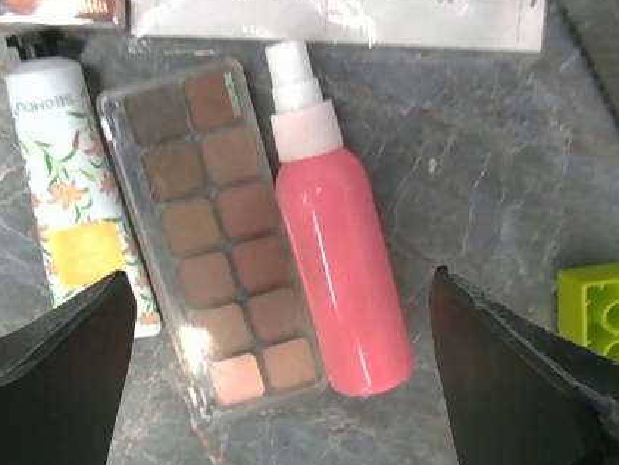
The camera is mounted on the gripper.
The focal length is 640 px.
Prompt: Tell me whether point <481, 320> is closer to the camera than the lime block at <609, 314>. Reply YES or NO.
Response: YES

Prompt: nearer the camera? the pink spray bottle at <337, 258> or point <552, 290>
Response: pink spray bottle at <337, 258>

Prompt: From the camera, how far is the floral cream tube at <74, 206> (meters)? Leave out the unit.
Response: 0.216

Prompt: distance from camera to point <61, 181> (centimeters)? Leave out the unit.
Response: 21.1

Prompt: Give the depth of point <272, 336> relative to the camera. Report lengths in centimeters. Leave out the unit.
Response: 24.8

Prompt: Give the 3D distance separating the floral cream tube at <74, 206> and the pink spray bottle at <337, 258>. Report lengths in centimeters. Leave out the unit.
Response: 9.2

